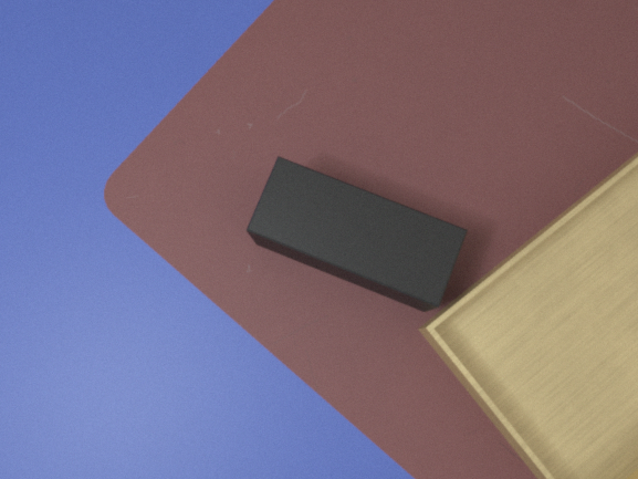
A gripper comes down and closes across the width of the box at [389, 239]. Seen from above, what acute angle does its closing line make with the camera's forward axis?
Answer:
around 22°
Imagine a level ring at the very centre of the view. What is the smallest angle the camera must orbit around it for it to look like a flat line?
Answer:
around 80°
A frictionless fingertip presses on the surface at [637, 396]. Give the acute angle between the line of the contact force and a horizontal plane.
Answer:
around 90°
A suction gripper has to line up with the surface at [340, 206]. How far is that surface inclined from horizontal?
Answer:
around 0°
